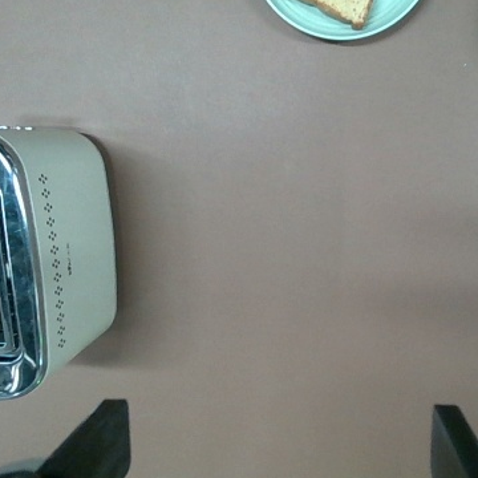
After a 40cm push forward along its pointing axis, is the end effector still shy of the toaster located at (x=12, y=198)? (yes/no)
no
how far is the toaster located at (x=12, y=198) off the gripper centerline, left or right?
9.7in left
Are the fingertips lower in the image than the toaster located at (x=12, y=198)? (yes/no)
yes
